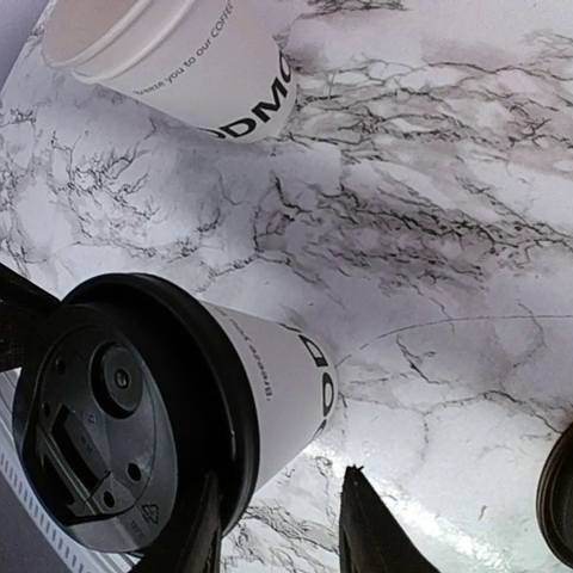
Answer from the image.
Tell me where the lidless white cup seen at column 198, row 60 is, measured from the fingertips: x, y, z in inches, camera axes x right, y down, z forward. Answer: (-1.3, -5.7, 2.4)
